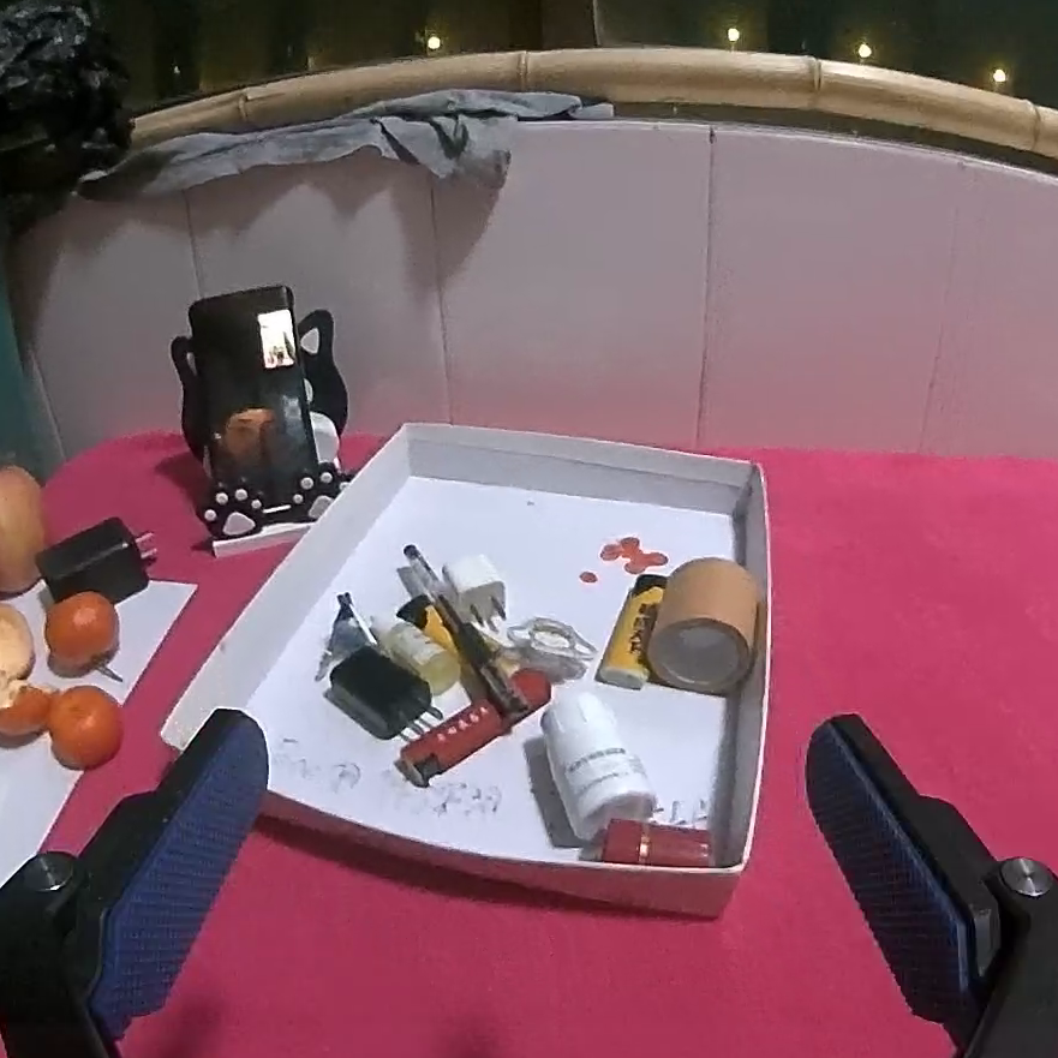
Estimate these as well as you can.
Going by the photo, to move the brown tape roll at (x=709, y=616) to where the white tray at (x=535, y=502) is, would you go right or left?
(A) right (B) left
B
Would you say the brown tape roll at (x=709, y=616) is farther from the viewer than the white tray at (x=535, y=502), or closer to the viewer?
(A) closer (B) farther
A
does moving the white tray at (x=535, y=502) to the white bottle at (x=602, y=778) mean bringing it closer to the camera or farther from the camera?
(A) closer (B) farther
A
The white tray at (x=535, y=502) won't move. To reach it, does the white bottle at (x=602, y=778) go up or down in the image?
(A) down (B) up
B
